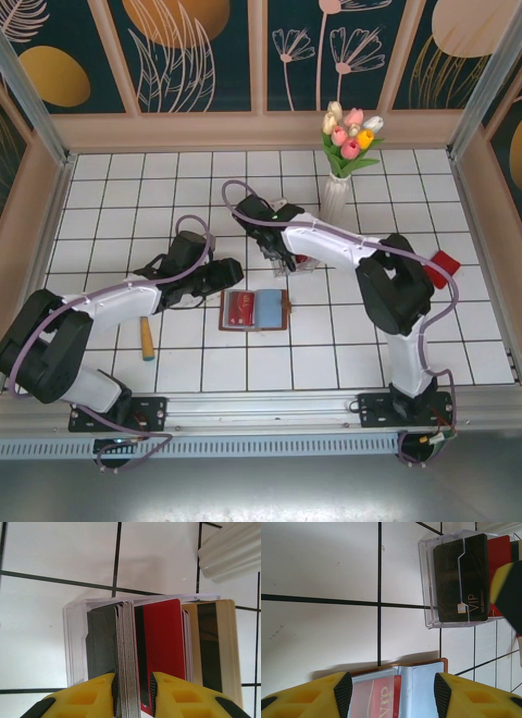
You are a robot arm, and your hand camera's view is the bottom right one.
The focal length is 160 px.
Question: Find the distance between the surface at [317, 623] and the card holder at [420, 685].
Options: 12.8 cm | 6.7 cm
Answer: 12.8 cm

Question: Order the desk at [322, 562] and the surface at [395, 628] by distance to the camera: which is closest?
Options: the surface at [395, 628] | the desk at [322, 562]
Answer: the desk at [322, 562]

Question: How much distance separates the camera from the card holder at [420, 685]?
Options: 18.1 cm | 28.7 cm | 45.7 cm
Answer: 18.1 cm

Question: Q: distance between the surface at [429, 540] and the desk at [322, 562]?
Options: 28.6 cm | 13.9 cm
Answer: 13.9 cm

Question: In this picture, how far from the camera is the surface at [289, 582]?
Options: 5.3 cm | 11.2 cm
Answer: 11.2 cm

